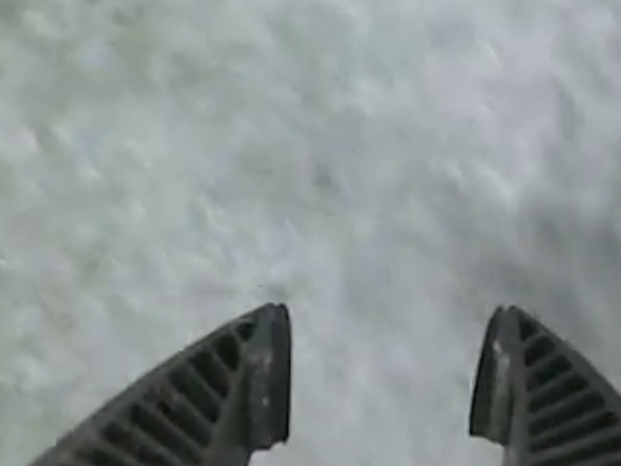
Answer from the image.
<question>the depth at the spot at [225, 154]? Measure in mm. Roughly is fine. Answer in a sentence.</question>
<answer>The scene depth at the spot at [225, 154] is 206 mm.</answer>
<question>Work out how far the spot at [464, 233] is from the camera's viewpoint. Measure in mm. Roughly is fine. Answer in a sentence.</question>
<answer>The spot at [464, 233] lies at roughly 211 mm from the camera.</answer>
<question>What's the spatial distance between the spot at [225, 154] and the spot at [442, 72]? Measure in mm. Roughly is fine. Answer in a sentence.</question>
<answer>The real-world distance between the spot at [225, 154] and the spot at [442, 72] is approximately 54 mm.</answer>
